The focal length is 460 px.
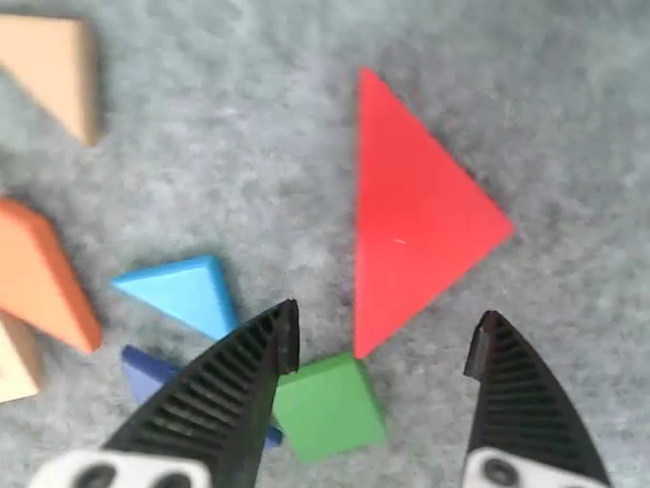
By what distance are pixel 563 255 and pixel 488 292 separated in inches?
1.06

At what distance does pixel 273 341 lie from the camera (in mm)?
109

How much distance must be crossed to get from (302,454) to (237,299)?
0.068 meters

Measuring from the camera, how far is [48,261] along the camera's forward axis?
150 mm

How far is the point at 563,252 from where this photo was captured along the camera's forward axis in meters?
0.154

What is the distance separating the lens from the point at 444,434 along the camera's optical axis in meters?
0.180

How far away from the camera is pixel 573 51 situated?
133 millimetres

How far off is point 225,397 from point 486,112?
0.109m

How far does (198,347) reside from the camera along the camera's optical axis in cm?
17.0

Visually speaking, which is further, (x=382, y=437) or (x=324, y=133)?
(x=382, y=437)

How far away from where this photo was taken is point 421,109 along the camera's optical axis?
0.140 meters

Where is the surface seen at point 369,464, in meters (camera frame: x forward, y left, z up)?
(0.186, -0.020, -0.090)

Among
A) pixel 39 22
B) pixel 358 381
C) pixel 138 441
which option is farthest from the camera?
pixel 358 381

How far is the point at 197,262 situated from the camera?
0.153m

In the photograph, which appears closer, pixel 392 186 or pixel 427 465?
pixel 392 186

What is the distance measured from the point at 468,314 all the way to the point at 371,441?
2.43 inches

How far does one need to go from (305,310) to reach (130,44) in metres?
0.101

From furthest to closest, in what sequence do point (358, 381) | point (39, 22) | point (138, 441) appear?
1. point (358, 381)
2. point (39, 22)
3. point (138, 441)

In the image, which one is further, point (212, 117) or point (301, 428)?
point (301, 428)

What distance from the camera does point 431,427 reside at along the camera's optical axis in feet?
0.589

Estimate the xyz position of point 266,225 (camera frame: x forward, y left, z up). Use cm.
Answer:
(15.4, 1.8, 0.4)

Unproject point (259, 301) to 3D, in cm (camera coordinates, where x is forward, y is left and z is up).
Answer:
(16.3, 2.1, -2.2)

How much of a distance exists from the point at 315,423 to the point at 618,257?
0.396ft
